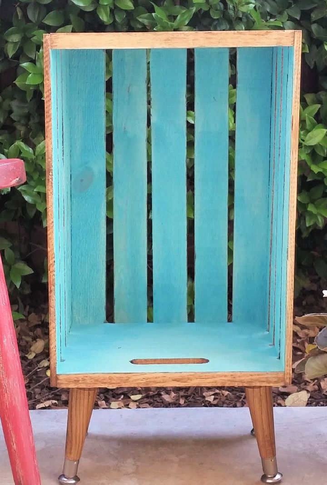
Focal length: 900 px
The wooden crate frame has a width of twelve inches.
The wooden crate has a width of fourteen inches.
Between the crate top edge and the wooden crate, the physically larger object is the wooden crate.
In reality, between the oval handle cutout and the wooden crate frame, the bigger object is the wooden crate frame.
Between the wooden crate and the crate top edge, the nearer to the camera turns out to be the crate top edge.
